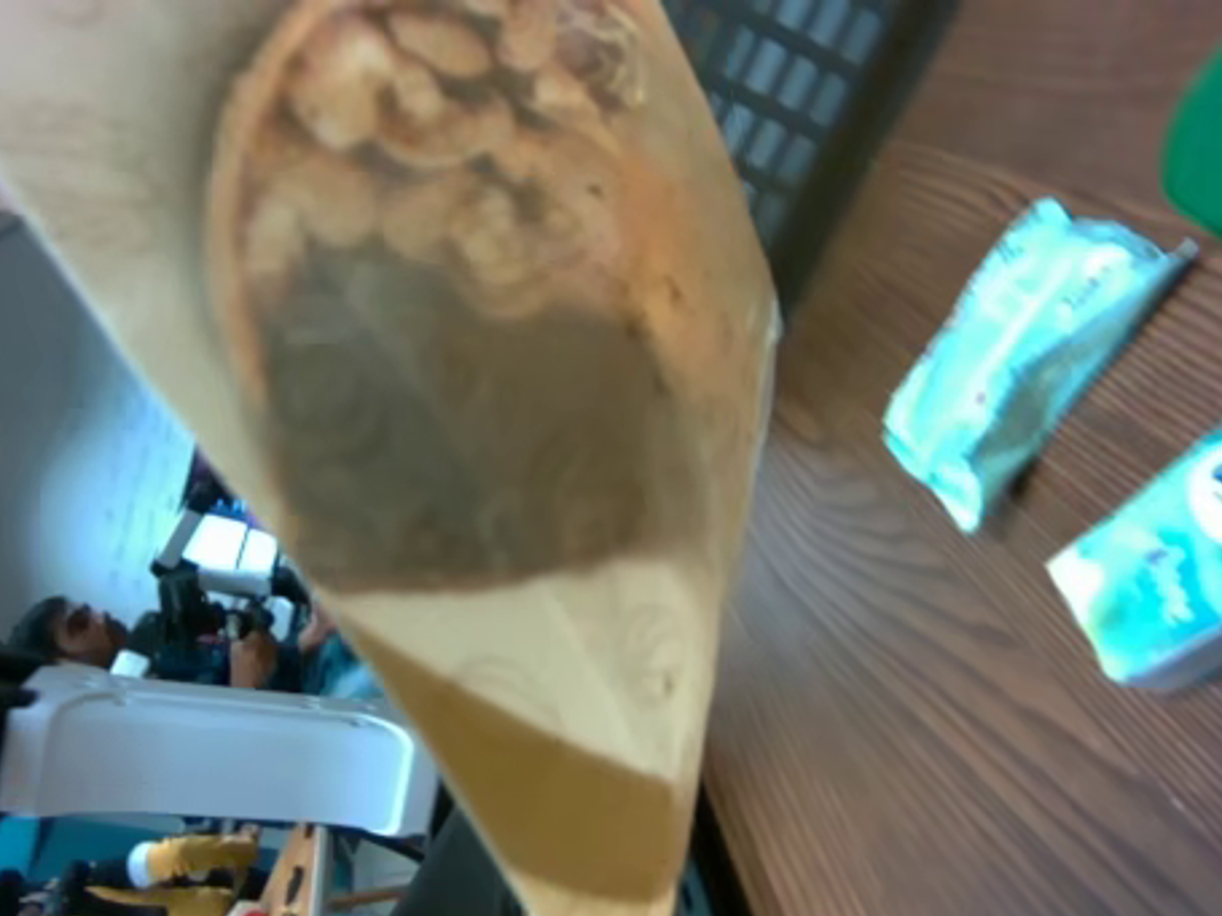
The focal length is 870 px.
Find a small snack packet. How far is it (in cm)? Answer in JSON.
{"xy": [1072, 280], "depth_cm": 33.9}
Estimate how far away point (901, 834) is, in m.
0.365
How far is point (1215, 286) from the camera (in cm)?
30.7
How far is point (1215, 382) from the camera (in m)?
0.297
